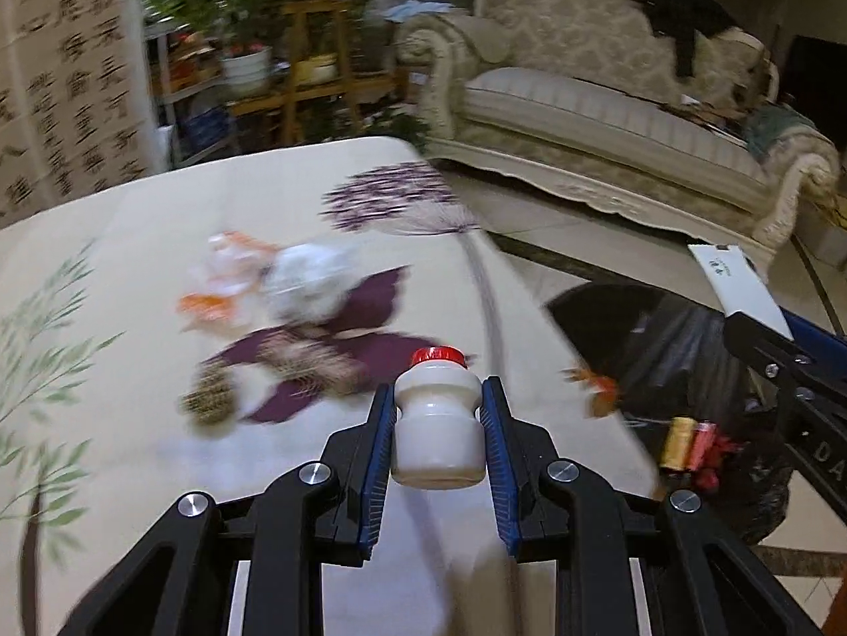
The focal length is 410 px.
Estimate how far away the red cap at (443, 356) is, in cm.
11.8
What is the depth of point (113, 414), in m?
0.156
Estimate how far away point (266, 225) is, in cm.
28.6
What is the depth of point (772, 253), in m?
1.257
